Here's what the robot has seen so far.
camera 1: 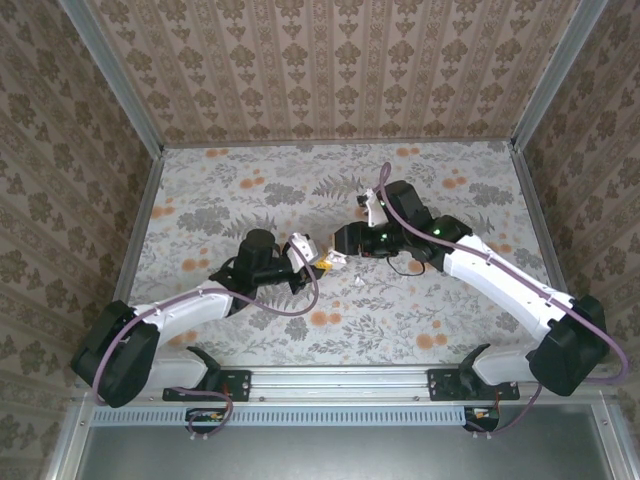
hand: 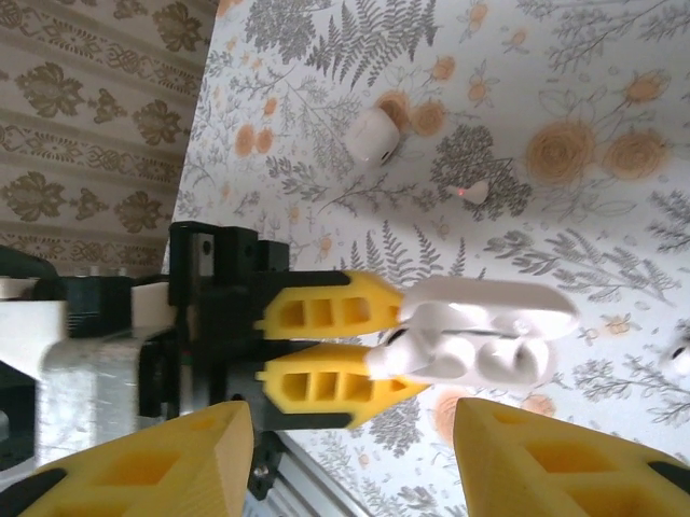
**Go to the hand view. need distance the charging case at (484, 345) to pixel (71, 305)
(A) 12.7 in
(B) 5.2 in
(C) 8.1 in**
(B)

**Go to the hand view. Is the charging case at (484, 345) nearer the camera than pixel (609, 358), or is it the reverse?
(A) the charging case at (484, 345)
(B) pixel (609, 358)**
(A)

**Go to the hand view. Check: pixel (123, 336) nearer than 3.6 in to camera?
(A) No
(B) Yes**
(A)

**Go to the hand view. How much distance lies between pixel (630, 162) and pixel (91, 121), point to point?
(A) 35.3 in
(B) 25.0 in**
(B)

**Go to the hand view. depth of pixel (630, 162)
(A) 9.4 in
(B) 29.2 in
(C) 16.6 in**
(A)

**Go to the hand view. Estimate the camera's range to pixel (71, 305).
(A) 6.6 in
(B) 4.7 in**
(B)

